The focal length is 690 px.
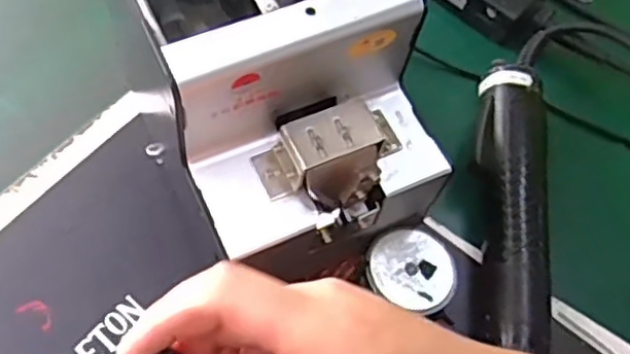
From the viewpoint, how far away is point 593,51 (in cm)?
48.1

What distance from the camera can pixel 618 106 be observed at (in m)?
0.488

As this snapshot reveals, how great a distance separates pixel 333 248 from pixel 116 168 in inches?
5.47

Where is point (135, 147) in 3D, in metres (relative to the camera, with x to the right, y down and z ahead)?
(-0.111, -0.018, 0.420)

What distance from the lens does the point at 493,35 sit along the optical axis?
0.499 m

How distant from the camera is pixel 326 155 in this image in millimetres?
329

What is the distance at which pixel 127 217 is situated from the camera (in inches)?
15.74

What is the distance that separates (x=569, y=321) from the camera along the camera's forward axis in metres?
0.409

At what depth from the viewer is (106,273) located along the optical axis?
1.265ft

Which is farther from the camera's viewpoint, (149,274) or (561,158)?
(561,158)

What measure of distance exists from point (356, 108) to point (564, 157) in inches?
7.48

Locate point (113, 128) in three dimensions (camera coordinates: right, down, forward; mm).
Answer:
(-128, -31, 429)

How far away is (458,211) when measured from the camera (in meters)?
0.447

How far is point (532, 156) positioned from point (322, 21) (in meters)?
0.175

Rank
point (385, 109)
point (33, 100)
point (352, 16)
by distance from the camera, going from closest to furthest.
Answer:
point (352, 16), point (385, 109), point (33, 100)

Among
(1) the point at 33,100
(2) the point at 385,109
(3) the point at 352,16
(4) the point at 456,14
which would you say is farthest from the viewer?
(4) the point at 456,14

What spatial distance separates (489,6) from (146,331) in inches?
13.28

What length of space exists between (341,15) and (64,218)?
0.673ft

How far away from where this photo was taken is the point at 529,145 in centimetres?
42.5

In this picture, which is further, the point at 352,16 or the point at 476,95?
the point at 476,95

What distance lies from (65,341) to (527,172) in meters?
0.276

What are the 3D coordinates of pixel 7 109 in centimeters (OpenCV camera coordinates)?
(-20.6, -4.5, 44.6)
